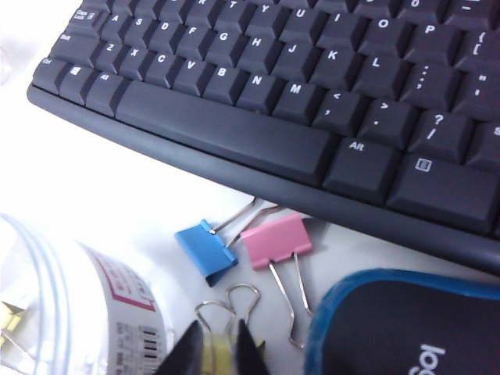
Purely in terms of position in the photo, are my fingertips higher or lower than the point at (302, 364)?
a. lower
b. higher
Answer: b. higher
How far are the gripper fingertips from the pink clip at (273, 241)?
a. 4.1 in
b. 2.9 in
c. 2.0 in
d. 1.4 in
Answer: c. 2.0 in
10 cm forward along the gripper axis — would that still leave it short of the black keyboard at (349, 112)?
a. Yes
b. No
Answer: b. No
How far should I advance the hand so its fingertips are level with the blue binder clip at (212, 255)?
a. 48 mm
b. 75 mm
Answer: a. 48 mm
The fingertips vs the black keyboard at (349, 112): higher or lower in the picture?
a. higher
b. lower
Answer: b. lower
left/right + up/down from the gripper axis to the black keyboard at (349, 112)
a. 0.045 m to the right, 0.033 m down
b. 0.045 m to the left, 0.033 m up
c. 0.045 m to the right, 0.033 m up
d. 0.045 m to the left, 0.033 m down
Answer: c. 0.045 m to the right, 0.033 m up
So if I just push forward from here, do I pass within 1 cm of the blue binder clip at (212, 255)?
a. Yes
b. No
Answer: b. No
